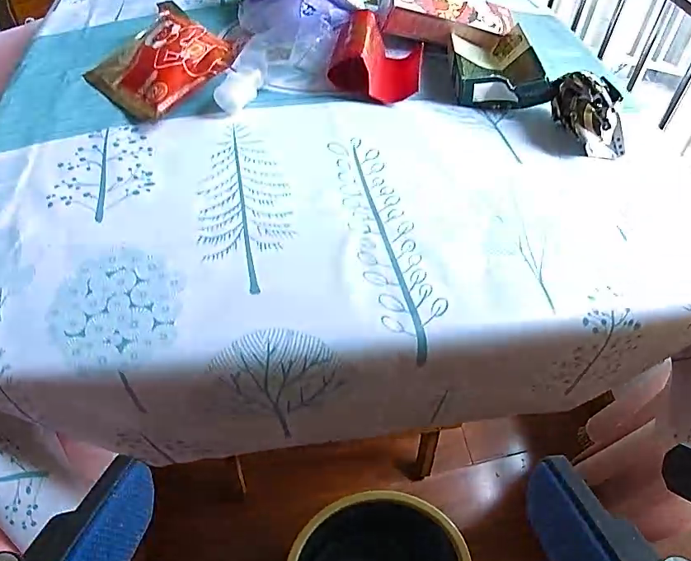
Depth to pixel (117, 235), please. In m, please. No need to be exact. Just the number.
0.30
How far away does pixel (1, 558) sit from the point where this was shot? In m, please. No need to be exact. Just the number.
0.06
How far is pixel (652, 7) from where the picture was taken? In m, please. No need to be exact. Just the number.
0.75
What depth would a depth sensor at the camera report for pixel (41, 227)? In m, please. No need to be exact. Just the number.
0.30
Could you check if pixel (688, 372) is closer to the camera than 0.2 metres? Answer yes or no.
No.
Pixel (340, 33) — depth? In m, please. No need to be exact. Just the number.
0.41
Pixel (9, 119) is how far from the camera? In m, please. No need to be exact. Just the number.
0.37
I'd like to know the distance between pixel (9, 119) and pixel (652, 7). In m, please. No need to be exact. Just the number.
1.05
